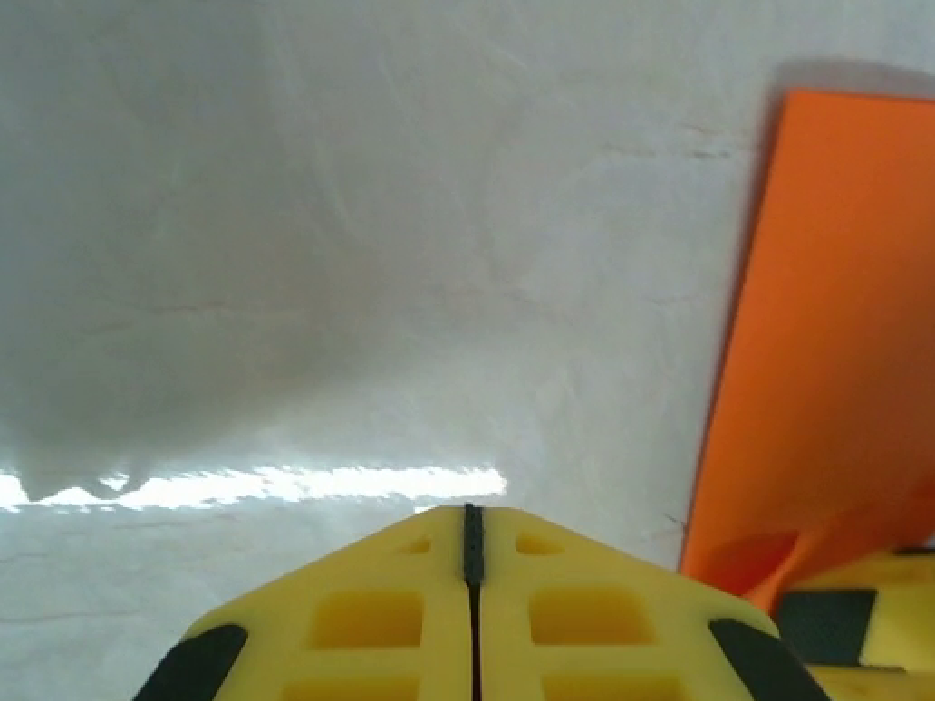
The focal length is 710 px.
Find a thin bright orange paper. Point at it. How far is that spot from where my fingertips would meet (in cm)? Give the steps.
Where the fingertips would meet: pixel (474, 546), depth: about 9.3 cm
Thin bright orange paper: pixel (906, 211), depth: about 15.2 cm
Forward = object depth - fingertip depth = 15.2 - 9.3 = 5.9 cm
Right of the fingertips: about 9.4 cm
Down from the fingertips: about -5.0 cm
Distance = sqrt(forward^2 + right^2 + down^2) = sqrt(5.9^2 + 9.4^2 + (-5.0)^2) = 12.2 cm
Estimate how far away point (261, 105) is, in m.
0.10
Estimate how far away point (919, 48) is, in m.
0.14
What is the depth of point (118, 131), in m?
0.09
